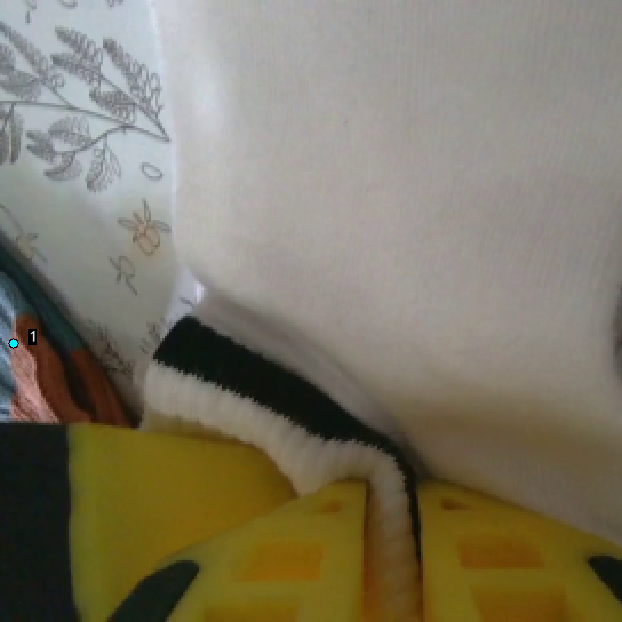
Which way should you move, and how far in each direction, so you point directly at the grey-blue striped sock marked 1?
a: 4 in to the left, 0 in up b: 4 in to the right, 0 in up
a
